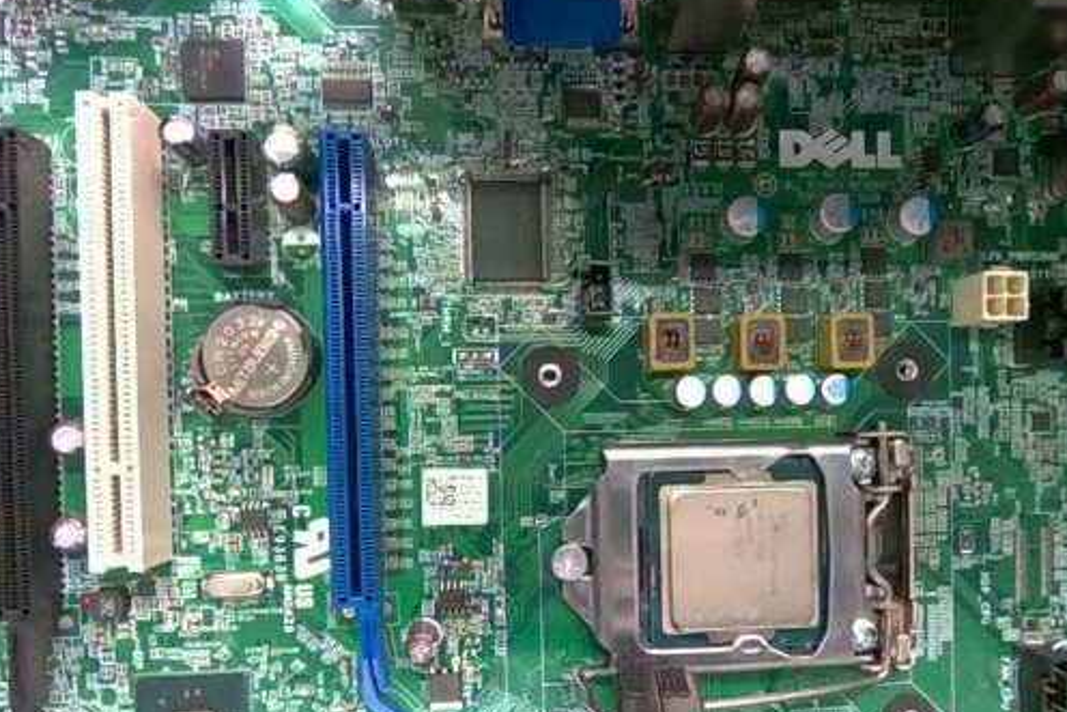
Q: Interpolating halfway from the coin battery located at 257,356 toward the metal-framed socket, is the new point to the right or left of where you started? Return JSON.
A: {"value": "right"}
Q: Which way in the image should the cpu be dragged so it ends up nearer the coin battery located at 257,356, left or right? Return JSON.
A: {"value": "left"}
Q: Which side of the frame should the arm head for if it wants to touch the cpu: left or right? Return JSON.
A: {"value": "right"}
